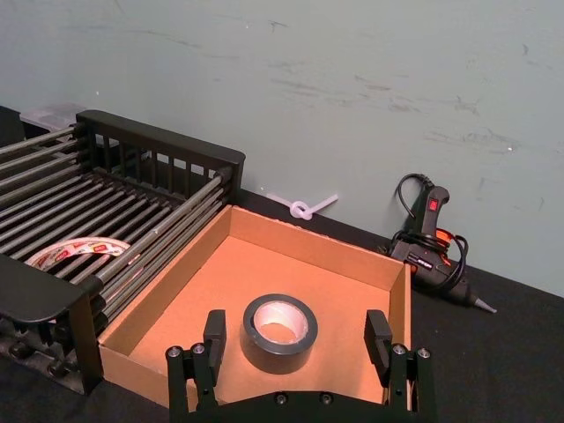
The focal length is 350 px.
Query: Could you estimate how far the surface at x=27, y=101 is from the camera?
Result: about 0.588 m
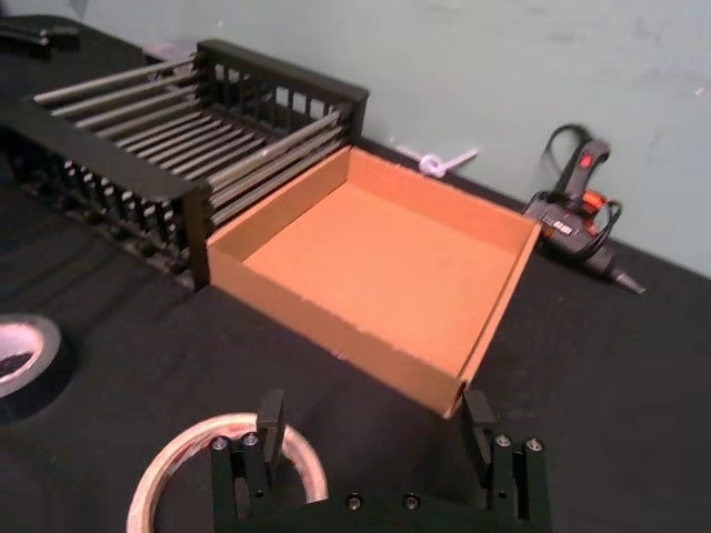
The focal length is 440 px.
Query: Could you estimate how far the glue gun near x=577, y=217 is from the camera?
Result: about 0.392 m
